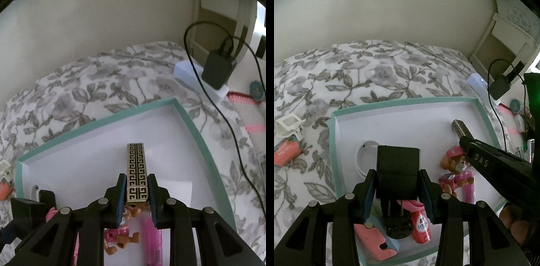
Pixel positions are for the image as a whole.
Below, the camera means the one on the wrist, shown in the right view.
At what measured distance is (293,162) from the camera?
139 mm

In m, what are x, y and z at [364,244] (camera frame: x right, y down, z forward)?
(-0.051, 0.141, 0.105)

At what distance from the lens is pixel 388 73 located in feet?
0.826

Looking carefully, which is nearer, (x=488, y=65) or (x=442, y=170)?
(x=442, y=170)

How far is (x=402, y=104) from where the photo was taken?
0.202m

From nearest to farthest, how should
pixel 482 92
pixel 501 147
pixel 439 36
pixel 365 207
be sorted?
1. pixel 365 207
2. pixel 501 147
3. pixel 482 92
4. pixel 439 36

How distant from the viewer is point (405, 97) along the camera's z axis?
237mm

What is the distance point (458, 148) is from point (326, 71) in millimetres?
321

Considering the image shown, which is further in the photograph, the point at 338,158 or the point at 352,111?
the point at 352,111

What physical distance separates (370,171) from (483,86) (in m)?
0.354

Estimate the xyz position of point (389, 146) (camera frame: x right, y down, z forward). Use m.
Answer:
(-0.015, 0.012, 0.108)

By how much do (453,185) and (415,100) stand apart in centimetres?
14.3

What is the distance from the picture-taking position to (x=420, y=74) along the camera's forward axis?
10.80 inches

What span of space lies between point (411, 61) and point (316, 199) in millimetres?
366

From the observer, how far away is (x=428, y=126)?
21.6cm

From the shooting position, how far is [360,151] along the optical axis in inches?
6.36

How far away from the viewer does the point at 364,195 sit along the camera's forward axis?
75mm
